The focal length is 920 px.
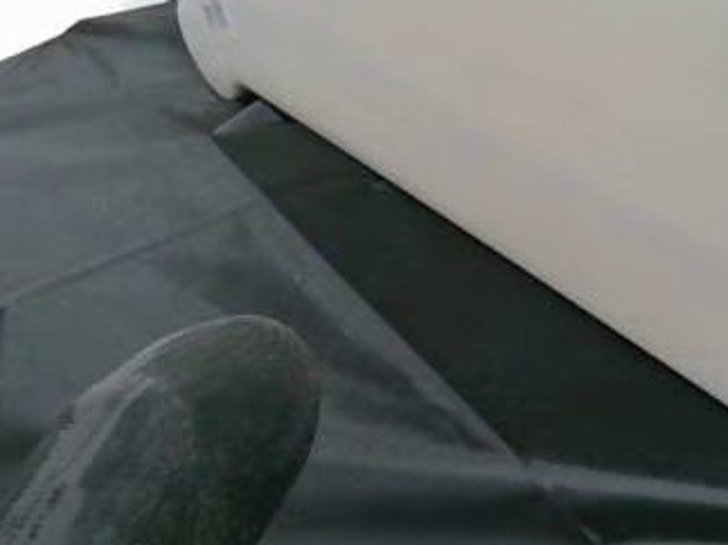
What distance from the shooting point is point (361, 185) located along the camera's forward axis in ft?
1.316

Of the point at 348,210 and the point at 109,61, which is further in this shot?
the point at 109,61

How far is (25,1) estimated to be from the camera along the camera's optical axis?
0.556m

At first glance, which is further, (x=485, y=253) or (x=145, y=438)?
(x=485, y=253)

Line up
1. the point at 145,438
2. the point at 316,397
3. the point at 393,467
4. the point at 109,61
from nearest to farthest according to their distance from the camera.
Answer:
the point at 145,438 < the point at 316,397 < the point at 393,467 < the point at 109,61

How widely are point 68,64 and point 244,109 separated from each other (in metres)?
0.136

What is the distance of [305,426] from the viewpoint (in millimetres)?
96

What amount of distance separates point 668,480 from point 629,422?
2.5 centimetres

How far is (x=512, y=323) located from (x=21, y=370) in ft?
0.582

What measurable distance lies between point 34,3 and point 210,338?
525 mm

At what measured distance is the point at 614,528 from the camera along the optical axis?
0.821 ft

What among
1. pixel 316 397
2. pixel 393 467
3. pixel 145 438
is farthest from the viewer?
pixel 393 467

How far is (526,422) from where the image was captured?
0.288m

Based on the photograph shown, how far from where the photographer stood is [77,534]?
0.064m

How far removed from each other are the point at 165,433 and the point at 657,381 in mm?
239

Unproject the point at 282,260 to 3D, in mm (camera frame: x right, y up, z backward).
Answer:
(-31, 5, -370)

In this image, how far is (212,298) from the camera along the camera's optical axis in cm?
36.0

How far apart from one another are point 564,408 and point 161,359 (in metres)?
0.225

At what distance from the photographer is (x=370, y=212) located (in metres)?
0.386

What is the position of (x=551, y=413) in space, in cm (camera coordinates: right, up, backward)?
(6.0, -4.6, -28.9)

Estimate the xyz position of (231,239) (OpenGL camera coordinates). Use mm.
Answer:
(-52, 13, -383)

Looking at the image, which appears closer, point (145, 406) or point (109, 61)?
point (145, 406)

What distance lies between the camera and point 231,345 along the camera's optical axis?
89 mm
